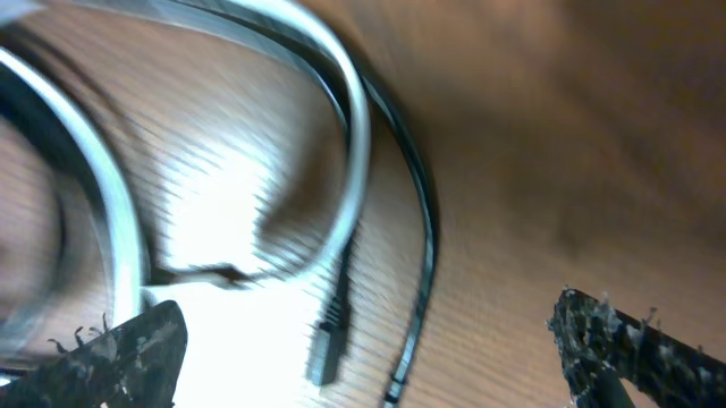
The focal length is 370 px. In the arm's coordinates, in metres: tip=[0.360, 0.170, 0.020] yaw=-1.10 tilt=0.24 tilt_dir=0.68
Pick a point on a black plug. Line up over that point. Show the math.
Black plug: pixel (329, 347)
Going straight down, the gripper lands at: (364, 288)
Offset right in the picture ≈ -0.012 m
Offset up in the picture ≈ -0.024 m
Picture right, in the arm's axes = (cos(yaw), sin(yaw)) = (cos(-1.10), sin(-1.10)) = (0.454, -0.891)
Picture up, in the arm's axes = (-sin(yaw), cos(yaw)) = (0.891, 0.454)
Move = offset right × picture right + offset up × picture up = -0.012 × (0.454, -0.891) + (-0.024) × (0.891, 0.454) = (-0.027, 0.000) m
New position = tip + move = (0.360, 0.170) + (-0.027, 0.000) = (0.333, 0.170) m
Length of the move = √((-0.027)² + 0.000²) = 0.027 m
Lined up to begin with (within 0.02 m)? 0.027 ≥ 0.02, so no
